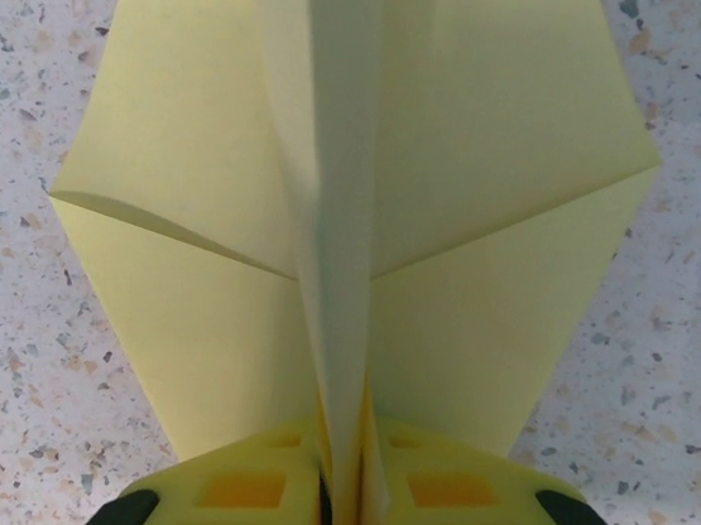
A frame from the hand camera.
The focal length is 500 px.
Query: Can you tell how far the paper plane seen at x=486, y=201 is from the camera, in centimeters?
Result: About 8.5 cm.
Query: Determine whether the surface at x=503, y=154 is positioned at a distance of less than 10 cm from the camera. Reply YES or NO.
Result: YES
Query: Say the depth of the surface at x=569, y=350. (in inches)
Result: It's 3.6 in away.
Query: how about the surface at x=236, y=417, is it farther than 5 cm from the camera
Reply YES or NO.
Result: YES
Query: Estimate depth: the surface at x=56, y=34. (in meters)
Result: 0.091 m or so.
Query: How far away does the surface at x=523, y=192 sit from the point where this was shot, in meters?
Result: Maybe 0.084 m.
